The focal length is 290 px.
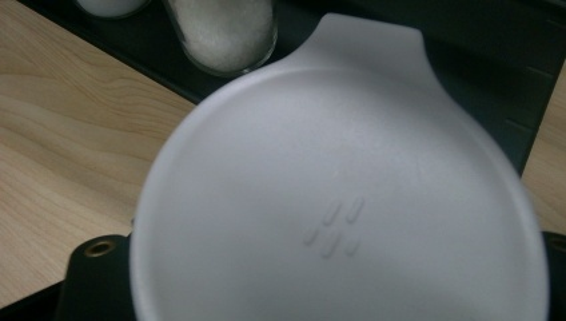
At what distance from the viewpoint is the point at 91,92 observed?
21.9cm

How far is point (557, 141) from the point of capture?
0.201 m

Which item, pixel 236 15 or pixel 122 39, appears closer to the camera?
pixel 236 15

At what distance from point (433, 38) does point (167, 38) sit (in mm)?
204

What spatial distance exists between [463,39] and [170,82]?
0.222 meters

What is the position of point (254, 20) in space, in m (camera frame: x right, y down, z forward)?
(-0.016, -0.079, 0.165)

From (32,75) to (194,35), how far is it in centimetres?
15.5

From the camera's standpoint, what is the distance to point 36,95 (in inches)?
8.59

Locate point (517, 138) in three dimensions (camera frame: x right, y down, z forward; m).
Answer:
(0.152, -0.014, 0.186)

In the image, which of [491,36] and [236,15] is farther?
[491,36]

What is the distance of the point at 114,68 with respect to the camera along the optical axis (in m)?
0.227

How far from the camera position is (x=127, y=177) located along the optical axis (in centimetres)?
19.6

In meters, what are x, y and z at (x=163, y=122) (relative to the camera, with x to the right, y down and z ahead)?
(-0.086, -0.027, 0.211)

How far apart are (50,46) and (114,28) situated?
0.056 meters

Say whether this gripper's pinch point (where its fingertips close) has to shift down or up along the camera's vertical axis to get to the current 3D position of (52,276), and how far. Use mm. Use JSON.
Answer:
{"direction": "down", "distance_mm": 64}

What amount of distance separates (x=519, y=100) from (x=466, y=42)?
56 millimetres

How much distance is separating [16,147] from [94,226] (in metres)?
0.085

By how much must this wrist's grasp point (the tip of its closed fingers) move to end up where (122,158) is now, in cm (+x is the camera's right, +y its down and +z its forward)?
(-12.0, -0.8, 8.8)

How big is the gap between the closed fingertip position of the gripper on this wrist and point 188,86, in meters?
0.145

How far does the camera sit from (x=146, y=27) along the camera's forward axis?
232 millimetres

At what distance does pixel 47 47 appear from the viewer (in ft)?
0.771

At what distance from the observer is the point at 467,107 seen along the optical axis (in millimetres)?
195

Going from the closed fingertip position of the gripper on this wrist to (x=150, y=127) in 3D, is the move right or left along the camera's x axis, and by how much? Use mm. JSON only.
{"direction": "left", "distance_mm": 104}

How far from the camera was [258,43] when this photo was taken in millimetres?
183
